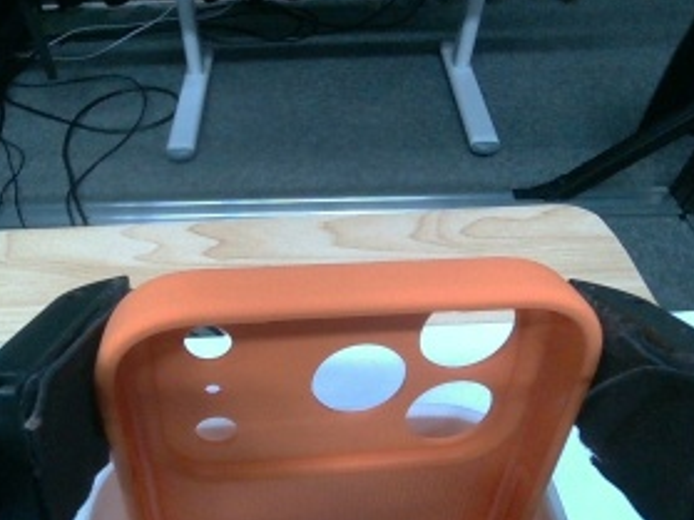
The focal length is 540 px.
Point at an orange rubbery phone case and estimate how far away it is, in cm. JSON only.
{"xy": [294, 483], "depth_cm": 9.7}
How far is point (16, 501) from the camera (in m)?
0.067
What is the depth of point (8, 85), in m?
1.584
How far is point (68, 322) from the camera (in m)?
0.078
